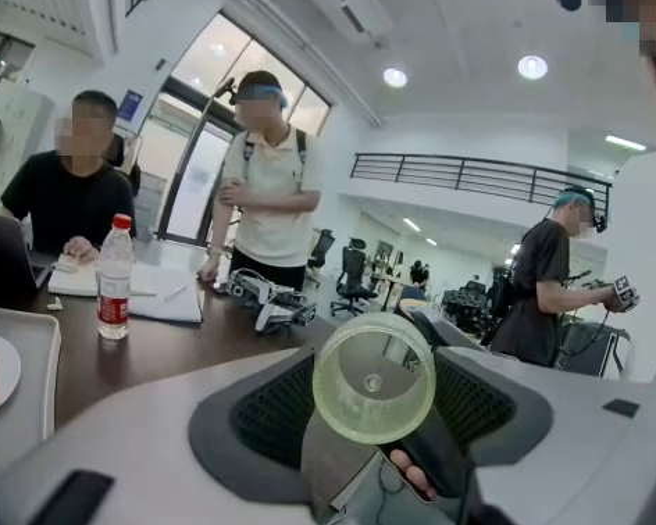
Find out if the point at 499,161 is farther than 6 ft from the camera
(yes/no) yes
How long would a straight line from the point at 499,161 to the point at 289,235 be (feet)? 14.3 ft
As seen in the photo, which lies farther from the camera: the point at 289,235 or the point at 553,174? the point at 553,174
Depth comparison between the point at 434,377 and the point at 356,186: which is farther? the point at 356,186
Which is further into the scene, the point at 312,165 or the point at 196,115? the point at 196,115
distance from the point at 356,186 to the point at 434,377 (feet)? 18.2 ft
